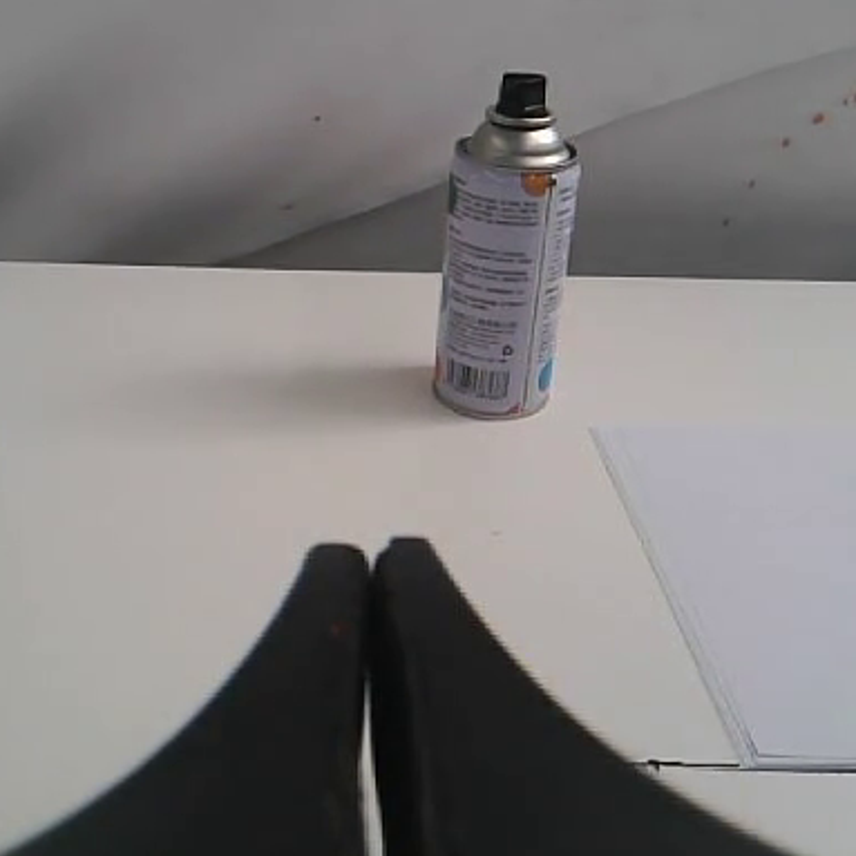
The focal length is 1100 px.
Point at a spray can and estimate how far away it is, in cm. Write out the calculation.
Position in the image: (515, 173)
Endpoints: (487, 416), (527, 74)
Span in pixels = √((527 - 487)² + (416 - 74)²) = 344 px
Real span ≈ 16.4 cm
Distance = focal length × real span / span in pixels = 1100 × 16.4 / 344 = 52.4 cm
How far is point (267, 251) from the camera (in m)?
0.779
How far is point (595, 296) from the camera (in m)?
0.689
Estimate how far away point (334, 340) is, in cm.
62.1
